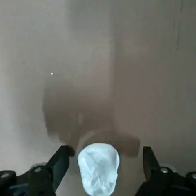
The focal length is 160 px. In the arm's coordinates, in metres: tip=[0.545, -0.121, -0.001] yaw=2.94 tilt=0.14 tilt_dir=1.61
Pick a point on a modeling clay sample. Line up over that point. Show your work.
Modeling clay sample: pixel (99, 168)
Spot straight below the gripper: (106, 151)
Error right in the image ≈ -0.007 m
Error up in the image ≈ -0.007 m
Image right, in the arm's axes = (cos(yaw), sin(yaw)) = (cos(2.94), sin(2.94)) = (-0.980, 0.200)
Image up, in the arm's axes = (-sin(yaw), cos(yaw)) = (-0.200, -0.980)
Move = error right × image right + error up × image up = -0.007 × (-0.980, 0.200) + (-0.007) × (-0.200, -0.980) = (0.008, 0.005) m
Target = tip + move = (0.545, -0.121) + (0.008, 0.005) = (0.553, -0.116) m
Length of the move = √(0.008² + 0.005²) = 0.009 m
Lined up already (within 0.02 m)? 0.009 < 0.02, so yes
